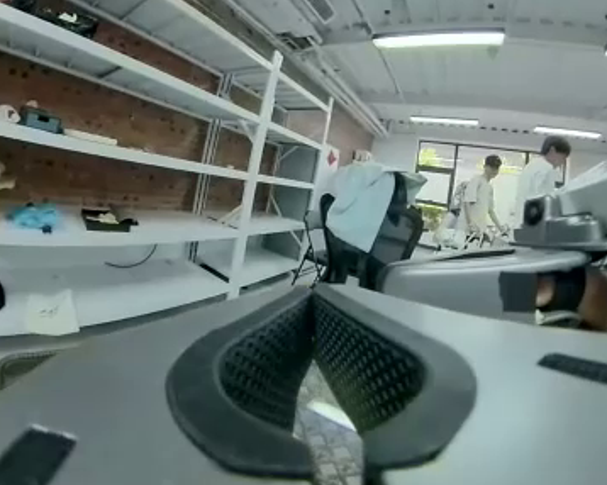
- How far into the scene is the spot at (284, 16), counting from the camera (m)? Just the number.
= 1.72
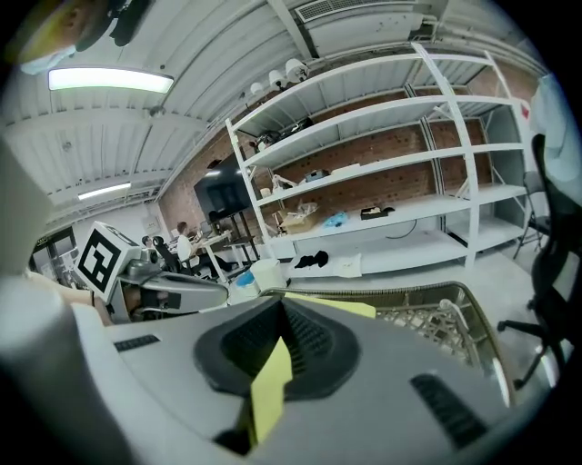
- How far into the scene is the spot at (173, 297), counting from the camera (m)? Just the number.
= 0.12
